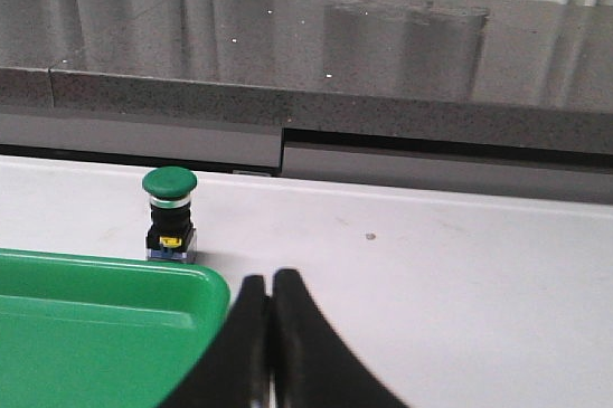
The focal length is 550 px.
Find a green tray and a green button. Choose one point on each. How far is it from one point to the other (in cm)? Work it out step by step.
Green tray: at (39, 347), depth ~ 34.1 cm
Green button: at (166, 182), depth ~ 38.2 cm
Gap in the image plane ~ 12.1 cm
Depth gap = 38.2 - 34.1 = 4.1 cm
Distance = sqrt(gap in the image plane**2 + depth gap**2) = sqrt(12.1**2 + 4.1**2) = 12.8 cm
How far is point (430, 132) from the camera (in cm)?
51.1
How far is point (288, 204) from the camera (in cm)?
51.2
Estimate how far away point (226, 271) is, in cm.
41.8
